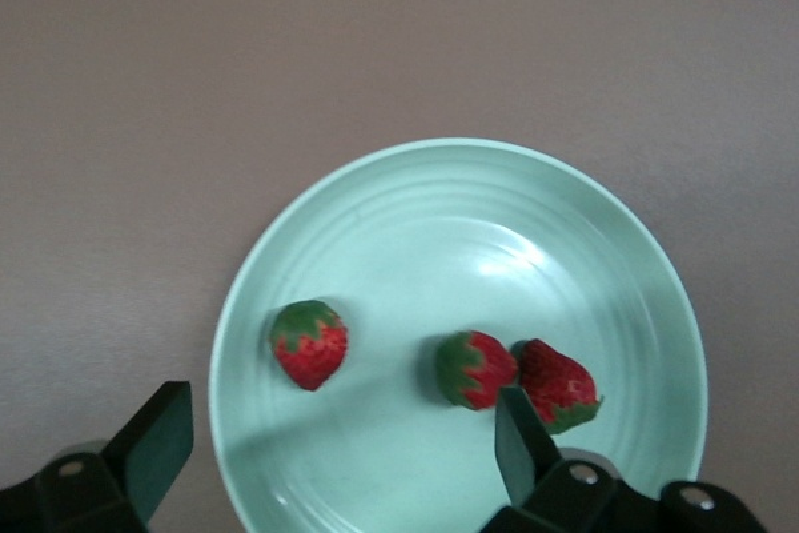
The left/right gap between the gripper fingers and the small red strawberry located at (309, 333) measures 1.6 centimetres to the left.
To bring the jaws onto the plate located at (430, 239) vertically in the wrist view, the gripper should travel 4.7 centimetres up.
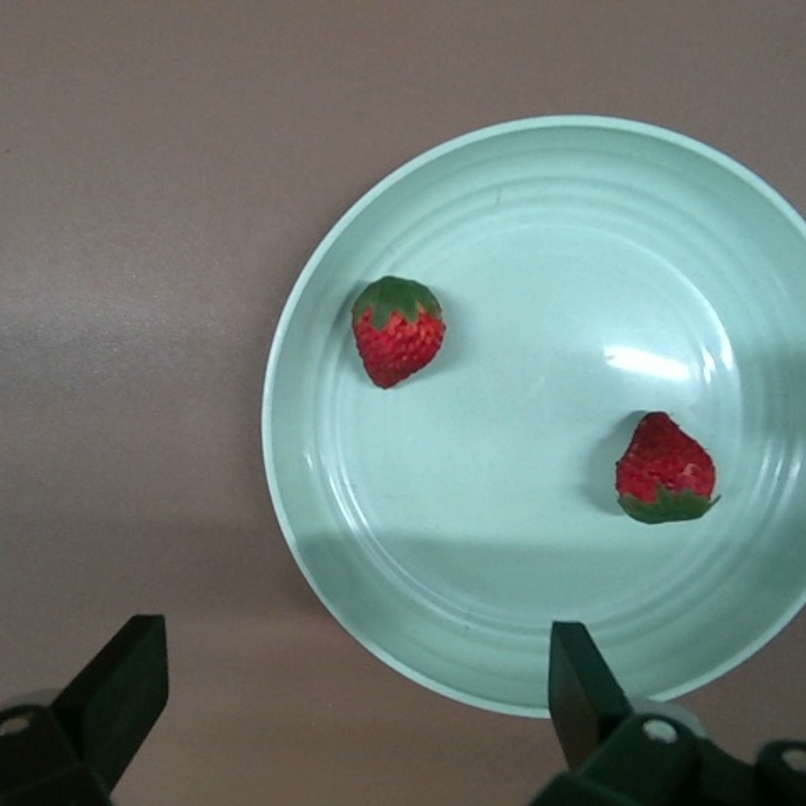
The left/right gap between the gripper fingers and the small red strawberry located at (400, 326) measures 1.0 centimetres to the right.
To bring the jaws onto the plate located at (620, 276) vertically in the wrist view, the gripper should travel 10.3 centimetres up.
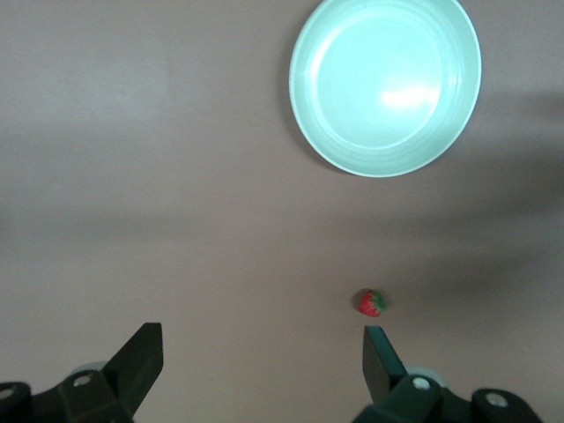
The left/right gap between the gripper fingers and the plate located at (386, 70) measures 12.0 centimetres to the right.
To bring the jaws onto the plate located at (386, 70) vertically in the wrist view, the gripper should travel 20.0 centimetres up.
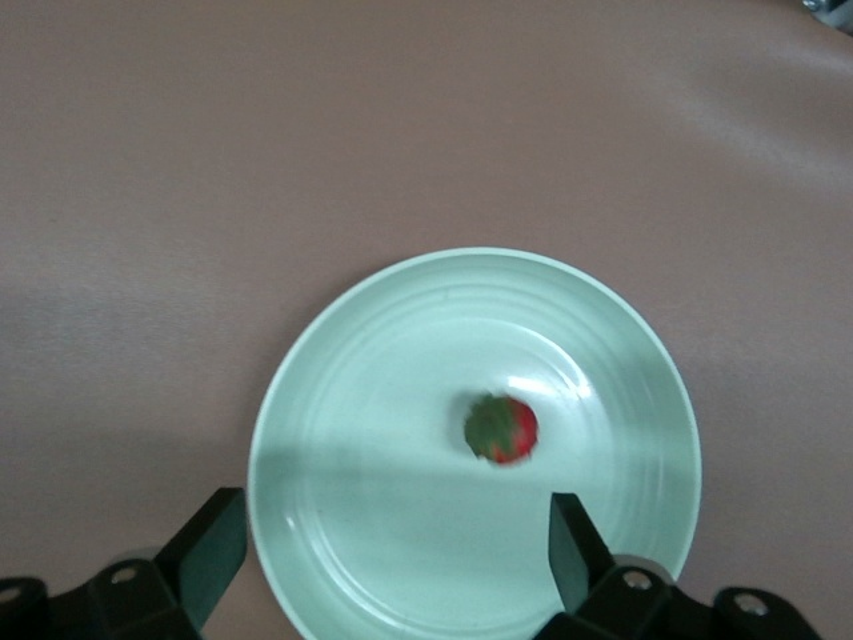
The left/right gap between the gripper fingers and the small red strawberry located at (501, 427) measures 4.1 centimetres to the right.
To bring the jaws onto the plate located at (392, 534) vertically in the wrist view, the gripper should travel 3.9 centimetres down.
